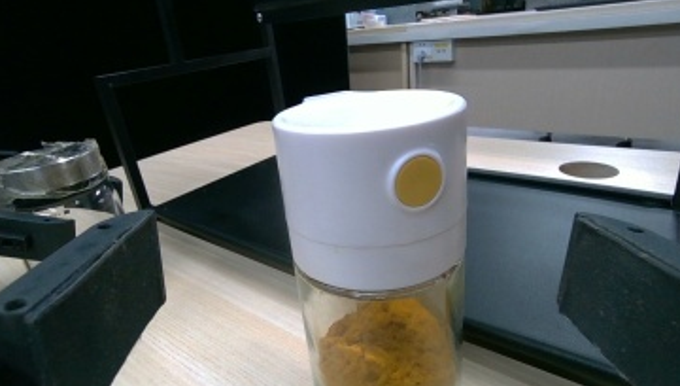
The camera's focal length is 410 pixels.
How far away from the viewer does the point at (628, 286) sit? Tell me briefly. -> It's roughly 0.078 metres from the lens.
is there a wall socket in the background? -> yes, there is
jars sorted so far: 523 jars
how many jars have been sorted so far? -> 523 jars
Judging by depth only, is the point at (524, 86) nearer to the viewer than the spice jar at (380, 280)? -> No
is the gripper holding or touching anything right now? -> no, its jaws are open on either side of a white-topped container without touching it.
Which is closer to the camera if you compare the point at (172, 203) and the point at (388, 326)? Tell me briefly. -> The point at (388, 326), I think.
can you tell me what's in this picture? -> a clear container with a white top and orange-yellow powder inside stands between two dark gripper jaws, with a light wooden table and some black frames around it.
